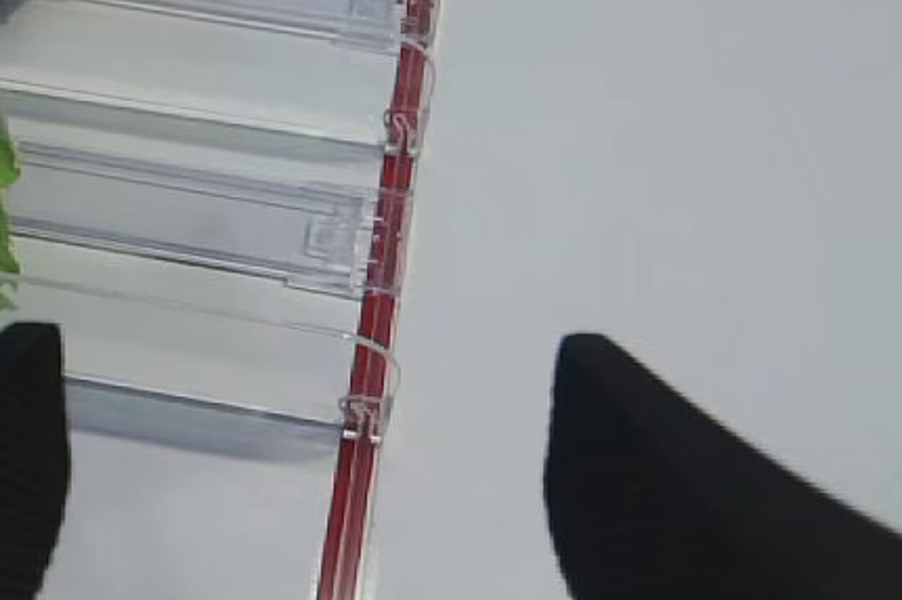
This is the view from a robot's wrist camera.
Looking down the gripper's axis, the fingertips are behind the red strip by 0.132 m.
In tool coordinates, the vertical delta from the gripper's pointing axis to the red strip is 0.116 m down.
Aligning the TCP with the red strip requires a shift to the right.
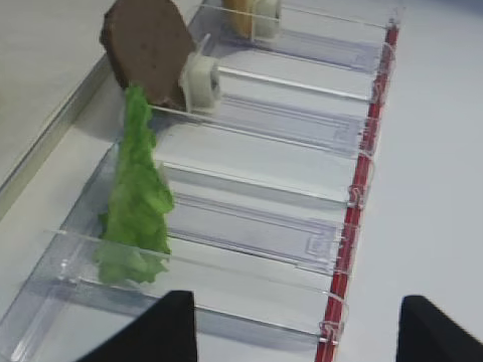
Looking down the gripper's axis, the fingertips are behind the red strip by 0.135 m.
In tool coordinates, the vertical delta from the gripper's pointing axis to the red strip is 0.111 m down.
Aligning the TCP with the red strip requires a shift to the right.
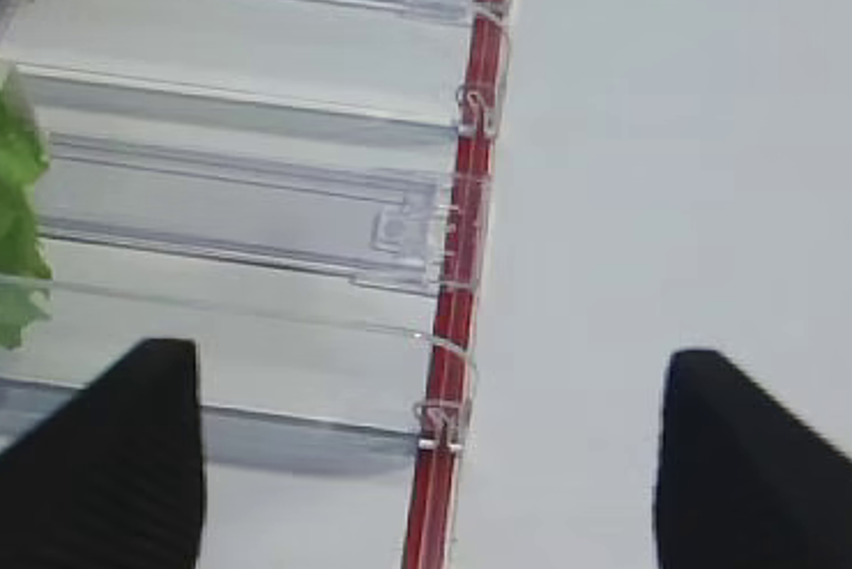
Looking down the gripper's axis, the fingertips are behind the red strip by 0.129 m.
In tool coordinates, the vertical delta from the gripper's pointing axis to the red strip is 0.115 m down.
